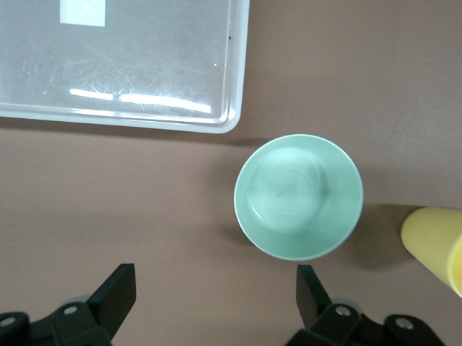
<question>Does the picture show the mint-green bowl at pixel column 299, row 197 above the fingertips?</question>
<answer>Yes</answer>
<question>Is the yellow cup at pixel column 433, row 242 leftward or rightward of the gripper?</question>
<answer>Right</answer>
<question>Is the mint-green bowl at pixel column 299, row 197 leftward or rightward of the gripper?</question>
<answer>Right</answer>
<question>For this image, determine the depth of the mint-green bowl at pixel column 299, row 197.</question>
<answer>Approx. 301 millimeters</answer>
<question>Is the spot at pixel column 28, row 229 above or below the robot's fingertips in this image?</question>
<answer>Above</answer>
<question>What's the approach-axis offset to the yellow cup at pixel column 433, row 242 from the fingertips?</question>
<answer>Approx. 87 millimeters</answer>
